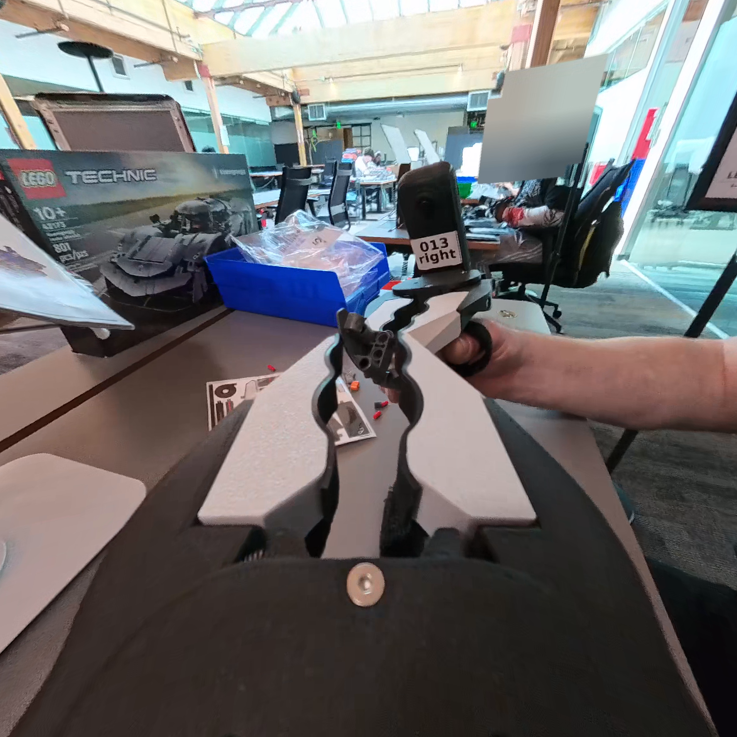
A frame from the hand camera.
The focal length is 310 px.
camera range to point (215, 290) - 622 mm
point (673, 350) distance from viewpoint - 292 mm
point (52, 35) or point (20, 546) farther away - point (52, 35)
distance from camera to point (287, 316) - 576 mm
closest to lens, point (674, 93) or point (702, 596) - point (702, 596)
